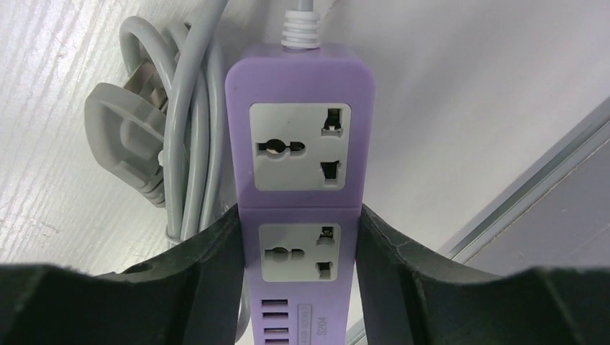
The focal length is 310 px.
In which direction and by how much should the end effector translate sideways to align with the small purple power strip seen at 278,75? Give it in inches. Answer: 0.2 inches left to line up with the small purple power strip seen at 278,75.
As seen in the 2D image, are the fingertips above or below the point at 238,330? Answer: The fingertips appear above the point at 238,330 in the 2D image.
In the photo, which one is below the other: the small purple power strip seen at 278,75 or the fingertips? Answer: The fingertips appear below the small purple power strip seen at 278,75 in the photo.
